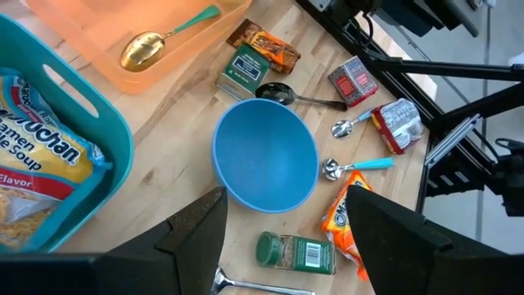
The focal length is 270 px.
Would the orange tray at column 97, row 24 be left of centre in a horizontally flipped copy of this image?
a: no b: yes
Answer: a
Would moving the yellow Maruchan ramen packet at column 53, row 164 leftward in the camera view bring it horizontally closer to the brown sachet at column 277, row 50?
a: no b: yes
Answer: a
